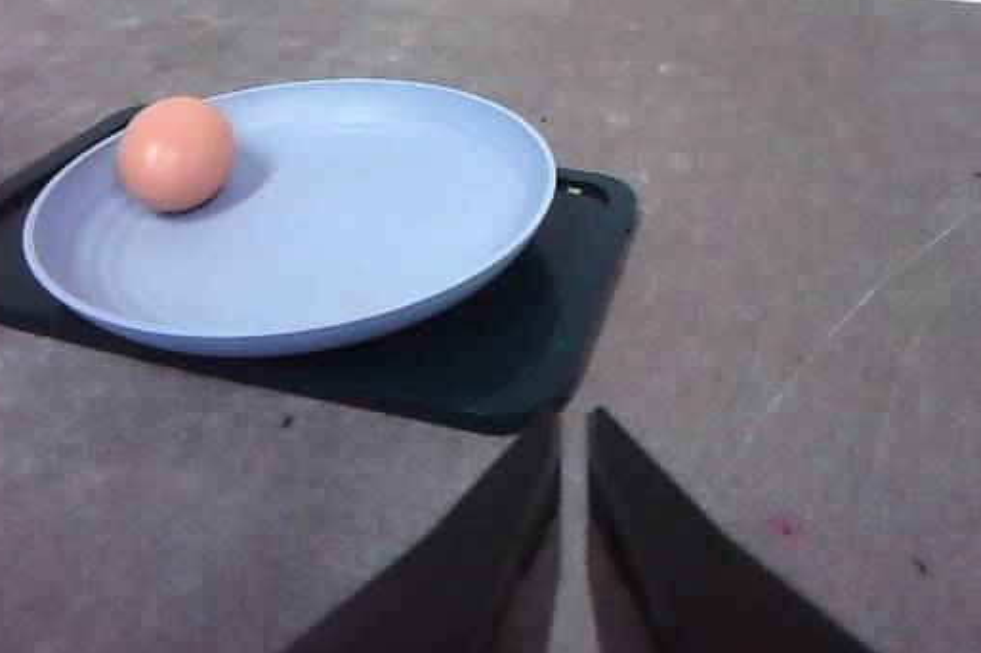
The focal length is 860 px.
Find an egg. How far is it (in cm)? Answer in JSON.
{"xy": [178, 144], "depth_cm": 34.4}
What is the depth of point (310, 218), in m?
0.362
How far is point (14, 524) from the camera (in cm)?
24.2
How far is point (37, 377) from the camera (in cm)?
29.1
